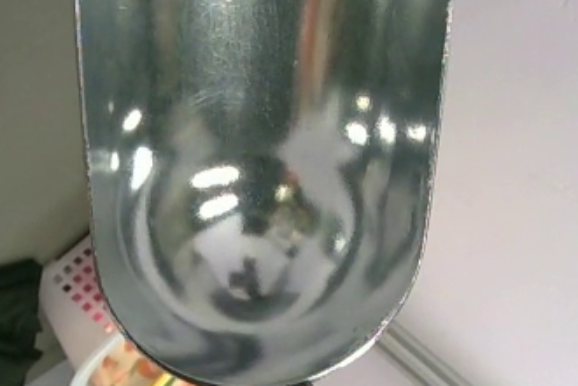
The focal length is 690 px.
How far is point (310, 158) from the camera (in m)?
0.12
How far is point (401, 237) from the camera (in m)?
0.12
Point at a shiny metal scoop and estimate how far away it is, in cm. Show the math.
Location: (263, 4)
Edges: (84, 126), (437, 126)
Span in the image = 437 - 84 = 353 px
True span ≈ 5.9 cm
Distance from the camera = focal length × true span / span in the image = 690 × 5.9 / 353 = 11.5 cm
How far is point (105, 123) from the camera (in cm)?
11.2
